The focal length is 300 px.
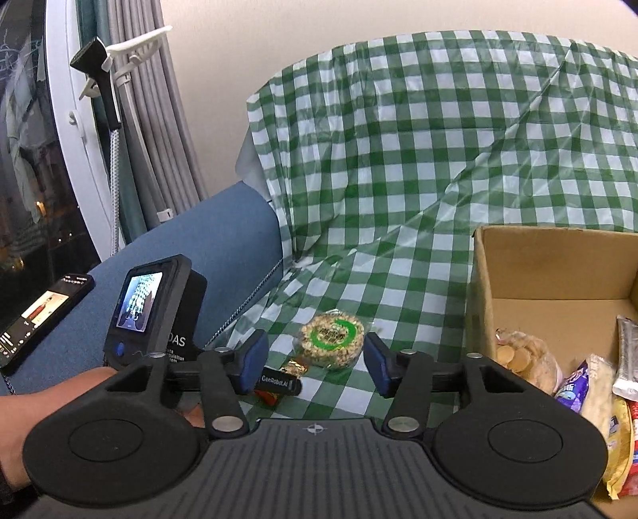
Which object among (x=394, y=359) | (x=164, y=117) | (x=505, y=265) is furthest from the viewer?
(x=164, y=117)

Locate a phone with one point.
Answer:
(40,315)

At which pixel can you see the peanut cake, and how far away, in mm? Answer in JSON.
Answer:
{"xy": [331, 339], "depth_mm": 354}

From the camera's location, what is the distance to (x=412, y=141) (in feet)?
1.645

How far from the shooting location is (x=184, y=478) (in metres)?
0.038

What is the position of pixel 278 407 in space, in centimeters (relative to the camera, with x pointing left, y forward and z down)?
(4.3, 30.6, 15.6)

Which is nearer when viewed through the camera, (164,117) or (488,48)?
(488,48)

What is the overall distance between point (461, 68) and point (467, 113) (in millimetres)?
95

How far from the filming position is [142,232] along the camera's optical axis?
74.8 cm

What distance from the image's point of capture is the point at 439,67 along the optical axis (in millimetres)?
438

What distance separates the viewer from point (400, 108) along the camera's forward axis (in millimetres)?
489

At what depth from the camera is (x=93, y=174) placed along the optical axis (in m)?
0.782

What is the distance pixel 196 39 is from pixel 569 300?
115.1cm

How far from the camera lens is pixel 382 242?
476mm

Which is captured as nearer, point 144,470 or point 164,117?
point 144,470

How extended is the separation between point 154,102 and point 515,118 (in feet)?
3.185

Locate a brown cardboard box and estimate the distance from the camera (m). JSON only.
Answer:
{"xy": [482, 287], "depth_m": 0.223}

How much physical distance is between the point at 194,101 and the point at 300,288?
0.785 metres

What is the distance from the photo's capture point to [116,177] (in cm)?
59.4

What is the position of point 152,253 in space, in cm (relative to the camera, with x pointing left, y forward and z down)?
(22.1, 35.9, -1.9)
